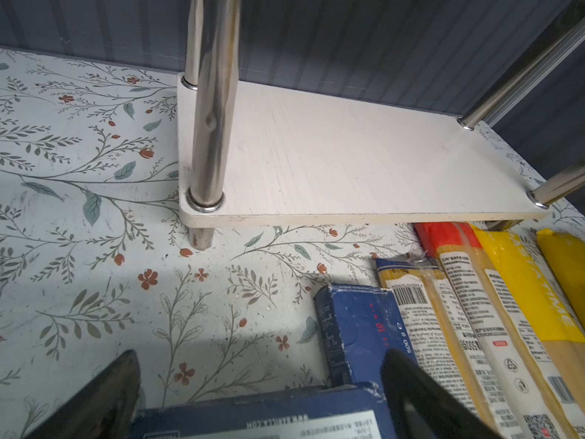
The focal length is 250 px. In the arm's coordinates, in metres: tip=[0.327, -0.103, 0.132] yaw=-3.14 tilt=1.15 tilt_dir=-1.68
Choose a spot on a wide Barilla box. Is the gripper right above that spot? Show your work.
Wide Barilla box: pixel (315, 413)
Spot straight below the gripper: (220, 398)
Offset right in the image ≈ 0.041 m
Offset up in the image ≈ -0.012 m
Image right, in the arm's axes = (cos(yaw), sin(yaw)) = (cos(-3.14), sin(-3.14)) = (-1.000, -0.002)
Image up, in the arm's axes = (-sin(yaw), cos(yaw)) = (0.002, -1.000)
Move = offset right · image right + offset up · image up = 0.041 · (-1.000, -0.002) + (-0.012) · (0.002, -1.000) = (-0.041, 0.012) m
Goal = tip + move = (0.327, -0.103) + (-0.041, 0.012) = (0.286, -0.091) m
Distance to move = √((-0.041)² + 0.012²) = 0.043 m
Lined up (within 0.02 m)? 0.043 ≥ 0.02, so no
